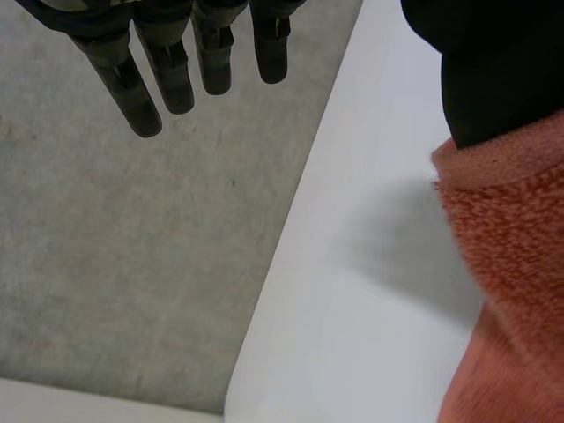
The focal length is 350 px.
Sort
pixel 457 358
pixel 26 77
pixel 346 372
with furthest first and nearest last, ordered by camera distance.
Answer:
1. pixel 26 77
2. pixel 346 372
3. pixel 457 358

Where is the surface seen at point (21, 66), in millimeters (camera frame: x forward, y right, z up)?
(452, -345, 195)

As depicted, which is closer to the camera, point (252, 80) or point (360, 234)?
point (360, 234)

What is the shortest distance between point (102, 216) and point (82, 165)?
7.6 centimetres

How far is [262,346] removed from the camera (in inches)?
18.35

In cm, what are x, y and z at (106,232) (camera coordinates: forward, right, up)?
(49.5, -25.4, -2.5)

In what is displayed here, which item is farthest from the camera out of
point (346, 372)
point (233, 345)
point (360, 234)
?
point (233, 345)

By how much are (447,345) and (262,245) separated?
1.288ft

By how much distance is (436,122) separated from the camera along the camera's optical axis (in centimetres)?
26.3

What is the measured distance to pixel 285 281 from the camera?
1.520ft

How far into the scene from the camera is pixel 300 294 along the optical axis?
400mm

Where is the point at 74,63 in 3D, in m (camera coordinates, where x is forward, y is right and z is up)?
(0.468, -0.285, 0.207)

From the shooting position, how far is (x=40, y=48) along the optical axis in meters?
0.46

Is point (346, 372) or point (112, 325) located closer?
point (346, 372)

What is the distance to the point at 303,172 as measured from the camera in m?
0.56

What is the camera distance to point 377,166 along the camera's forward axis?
326 millimetres

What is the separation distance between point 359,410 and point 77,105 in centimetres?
50.0

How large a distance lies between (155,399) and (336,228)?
0.41 m

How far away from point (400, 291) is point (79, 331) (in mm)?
469

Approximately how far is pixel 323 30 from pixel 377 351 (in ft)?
1.68

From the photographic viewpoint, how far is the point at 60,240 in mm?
479

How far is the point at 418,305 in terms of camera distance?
217 millimetres

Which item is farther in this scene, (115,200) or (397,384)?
(115,200)
